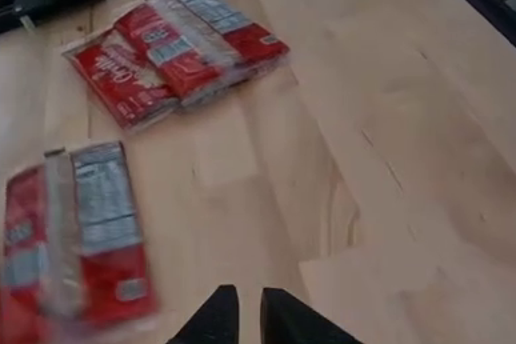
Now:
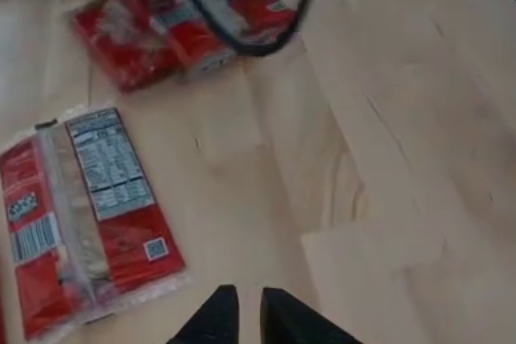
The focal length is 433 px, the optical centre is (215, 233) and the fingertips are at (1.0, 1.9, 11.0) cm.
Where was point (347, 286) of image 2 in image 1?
[345, 312]
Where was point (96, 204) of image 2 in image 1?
[86, 238]
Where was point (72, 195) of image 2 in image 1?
[65, 226]
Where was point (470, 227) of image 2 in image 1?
[465, 251]
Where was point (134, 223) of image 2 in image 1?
[117, 261]
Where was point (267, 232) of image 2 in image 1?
[263, 261]
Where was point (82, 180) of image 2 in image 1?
[75, 213]
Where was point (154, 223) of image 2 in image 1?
[136, 263]
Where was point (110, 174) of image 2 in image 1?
[103, 208]
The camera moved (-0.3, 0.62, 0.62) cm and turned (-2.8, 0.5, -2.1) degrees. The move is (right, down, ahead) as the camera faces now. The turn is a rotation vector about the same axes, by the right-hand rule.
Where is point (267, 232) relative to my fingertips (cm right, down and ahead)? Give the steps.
Match in image 1: (263, 261)
Lens distortion: small
With the camera's turn undone = (263, 261) rotated by (2.8, -0.5, 2.1) degrees = (258, 241)
Parallax in x = 258 - 267 = -9 px, too small to triangulate
Depth ≈ 26.8 cm
Right of the camera = (x - centre x) × depth / focal length = (267 - 215) × 26.8 / 433 = 3.2 cm
Down from the camera = (y - centre y) × depth / focal length = (232 - 233) × 26.8 / 433 = -0.1 cm
From the fingertips = (right, down, depth) - fingertips = (3.2, -0.1, 26.8) - (1.0, 1.9, 11.0) = (2.2, -2.0, 15.8) cm
If I closed now, would that point be between the fingertips? no
